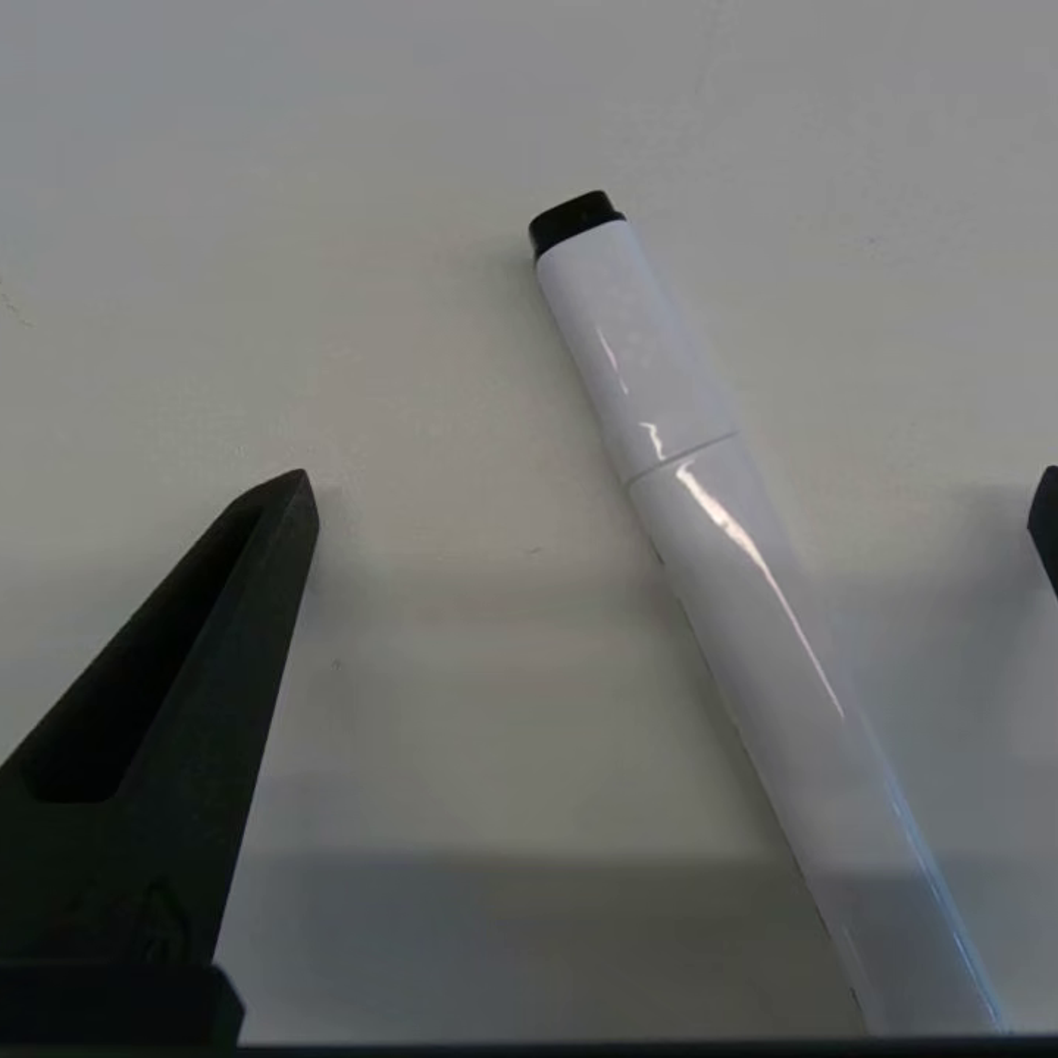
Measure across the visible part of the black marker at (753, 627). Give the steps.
True span ≈ 1.6 cm
Edge pixels: (701, 651), (818, 598)
Span in pixels = √((818 - 701)² + (651 - 598)²) = 128 px
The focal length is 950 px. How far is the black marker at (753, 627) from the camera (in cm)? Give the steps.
Distance from the camera = focal length × true span / span in pixels = 950 × 1.6 / 128 = 11.9 cm
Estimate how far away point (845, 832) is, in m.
0.115
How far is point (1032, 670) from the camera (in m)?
0.128
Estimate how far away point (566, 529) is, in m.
0.130
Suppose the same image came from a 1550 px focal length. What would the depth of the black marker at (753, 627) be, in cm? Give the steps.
Distance from the camera = focal length × true span / span in pixels = 1550 × 1.6 / 128 = 19.4 cm
